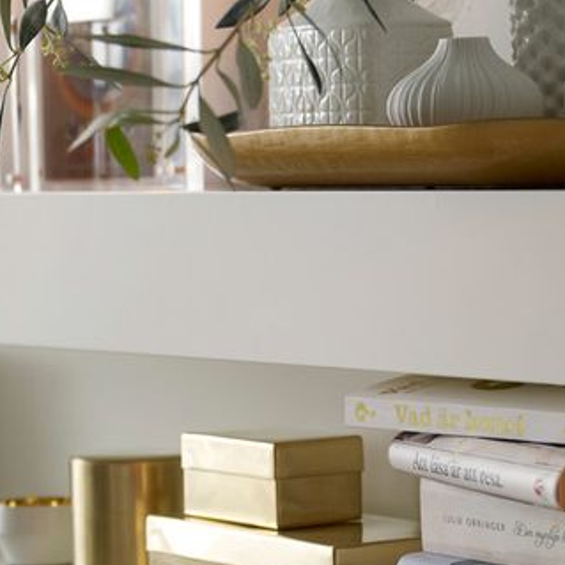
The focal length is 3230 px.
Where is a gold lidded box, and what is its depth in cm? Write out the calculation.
Location: (273, 479)
Edge pixels: (185, 475), (360, 480)
Apparent size = √((360 − 185)² + (480 − 475)²) = 175 px
True size ≈ 11.0 cm
Depth = focal length × true size / apparent size = 3230 × 11.0 / 175 = 203.0 cm
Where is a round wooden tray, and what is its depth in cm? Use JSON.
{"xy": [482, 153], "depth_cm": 180.0}
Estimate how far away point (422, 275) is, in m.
1.850
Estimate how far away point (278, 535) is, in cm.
201.4
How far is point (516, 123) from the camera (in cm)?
178.4
